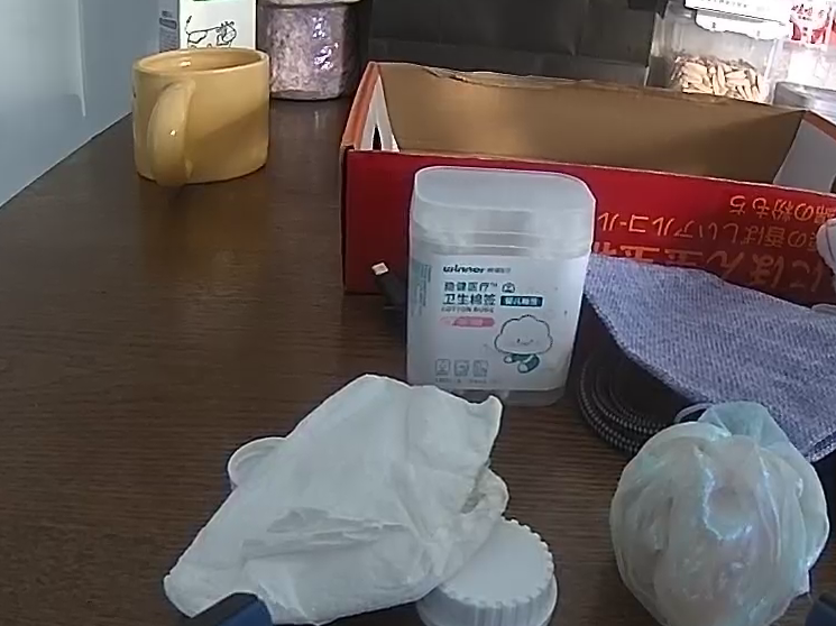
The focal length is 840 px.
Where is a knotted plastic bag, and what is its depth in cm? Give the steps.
Pixel: (715, 522)
Endpoints: (650, 439), (787, 611)
Apparent span = sqrt((787 - 650)^2 + (611 - 439)^2) = 220 px
Actual span: about 6.0 cm
Depth = focal length * actual span / apparent span = 840 * 6.0 / 220 = 22.9 cm
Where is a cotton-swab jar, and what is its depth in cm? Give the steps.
Pixel: (496, 286)
Endpoints: (405, 281), (583, 288)
Apparent span = sqrt((583 - 405)^2 + (288 - 281)^2) = 178 px
Actual span: about 6.4 cm
Depth = focal length * actual span / apparent span = 840 * 6.4 / 178 = 30.2 cm
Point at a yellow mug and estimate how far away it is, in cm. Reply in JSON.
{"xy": [199, 112], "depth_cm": 47.6}
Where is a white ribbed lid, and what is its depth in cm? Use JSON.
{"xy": [490, 583], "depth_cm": 22.2}
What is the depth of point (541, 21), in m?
0.70
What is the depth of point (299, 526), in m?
0.22
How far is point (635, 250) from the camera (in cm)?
39.5
